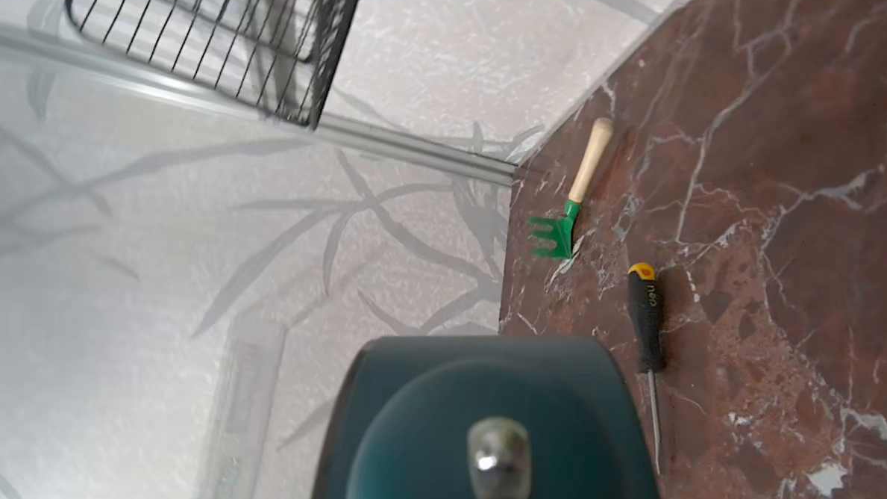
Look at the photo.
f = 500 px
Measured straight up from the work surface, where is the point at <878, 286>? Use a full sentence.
The point at <878, 286> is 0.000 m above the work surface.
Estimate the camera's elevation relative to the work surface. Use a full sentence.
The camera is 0.270 m above the work surface.
